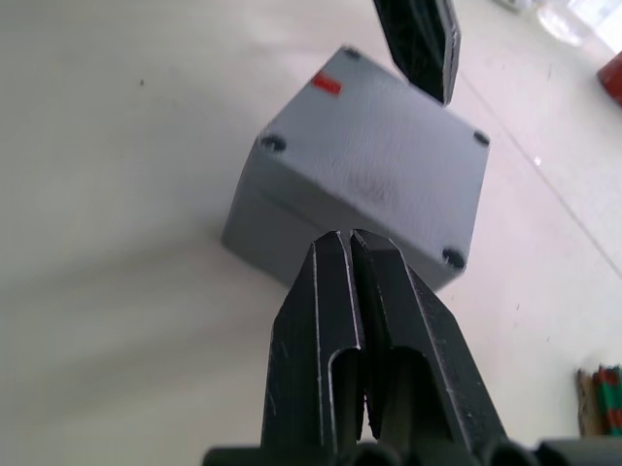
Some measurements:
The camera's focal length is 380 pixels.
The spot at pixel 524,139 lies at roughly 11.2 inches from the camera.
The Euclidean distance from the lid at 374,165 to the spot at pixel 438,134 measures 1.5 inches.
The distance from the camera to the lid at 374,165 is 4.8 inches.
